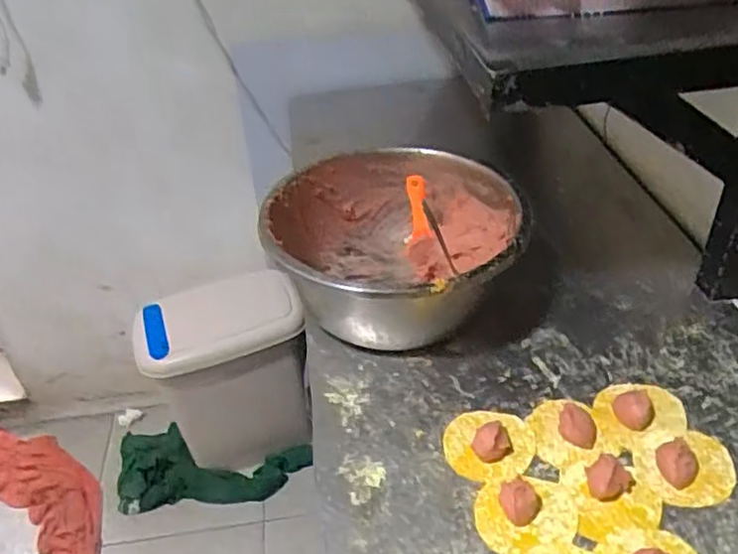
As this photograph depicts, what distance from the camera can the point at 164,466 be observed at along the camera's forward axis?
1.524 metres

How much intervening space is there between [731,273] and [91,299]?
1304 mm

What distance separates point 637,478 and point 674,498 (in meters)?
0.032

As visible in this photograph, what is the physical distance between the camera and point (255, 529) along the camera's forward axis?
1.392m

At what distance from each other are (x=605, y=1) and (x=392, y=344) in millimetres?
377

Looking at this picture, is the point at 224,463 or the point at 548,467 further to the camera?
the point at 224,463

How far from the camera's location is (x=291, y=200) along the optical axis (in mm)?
823

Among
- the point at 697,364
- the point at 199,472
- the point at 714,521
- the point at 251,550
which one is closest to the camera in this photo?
the point at 714,521

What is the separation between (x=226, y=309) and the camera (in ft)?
4.803

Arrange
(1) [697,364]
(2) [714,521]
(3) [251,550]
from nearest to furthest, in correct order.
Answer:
1. (2) [714,521]
2. (1) [697,364]
3. (3) [251,550]

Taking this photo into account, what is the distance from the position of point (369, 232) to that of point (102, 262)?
2.959 feet

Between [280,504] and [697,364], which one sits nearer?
[697,364]

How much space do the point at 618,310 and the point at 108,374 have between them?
1.283 meters

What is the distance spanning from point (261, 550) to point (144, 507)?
30.9 cm

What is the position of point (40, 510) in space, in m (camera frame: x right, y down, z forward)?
(-0.745, 0.530, 1.481)

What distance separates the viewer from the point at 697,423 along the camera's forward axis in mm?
608

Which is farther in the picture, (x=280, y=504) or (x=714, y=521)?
(x=280, y=504)

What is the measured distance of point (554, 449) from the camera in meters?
0.600

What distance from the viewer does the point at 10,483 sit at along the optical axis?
1.539 meters

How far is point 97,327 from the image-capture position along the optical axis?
1.541 metres

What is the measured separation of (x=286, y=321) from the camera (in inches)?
50.35

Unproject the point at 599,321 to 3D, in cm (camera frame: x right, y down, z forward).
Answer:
(26.7, 5.1, 75.6)

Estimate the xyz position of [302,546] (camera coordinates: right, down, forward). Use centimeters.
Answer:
(-13.4, 53.8, 130.6)
